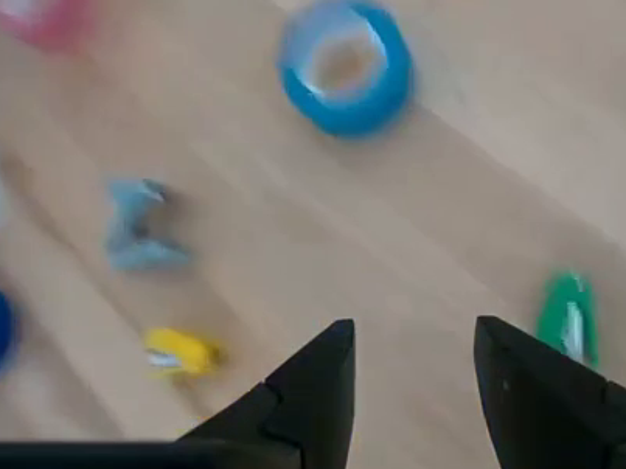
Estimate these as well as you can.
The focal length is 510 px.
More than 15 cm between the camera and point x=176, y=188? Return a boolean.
True

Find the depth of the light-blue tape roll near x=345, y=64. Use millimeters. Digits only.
269

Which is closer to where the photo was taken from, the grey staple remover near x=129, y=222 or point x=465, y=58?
point x=465, y=58

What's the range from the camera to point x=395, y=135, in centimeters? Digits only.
25.2

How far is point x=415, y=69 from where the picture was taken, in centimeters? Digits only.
25.5

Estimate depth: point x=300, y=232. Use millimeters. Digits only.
264

